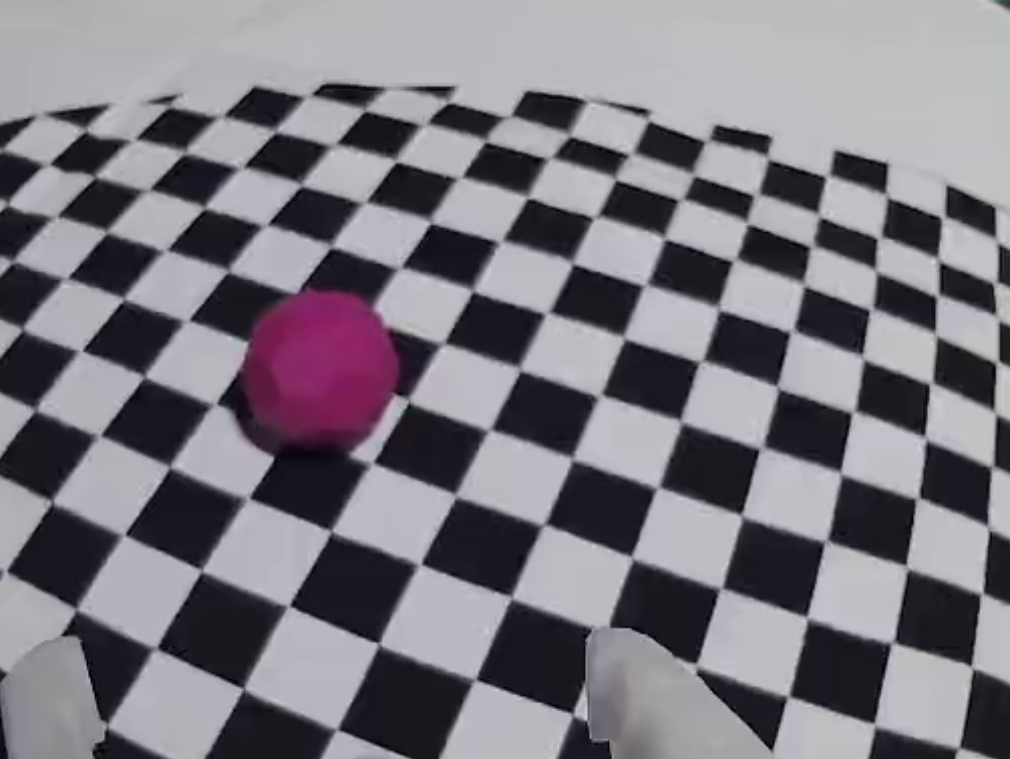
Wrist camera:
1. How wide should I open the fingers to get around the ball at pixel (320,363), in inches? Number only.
1.3
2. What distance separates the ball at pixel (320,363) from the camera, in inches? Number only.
8.7
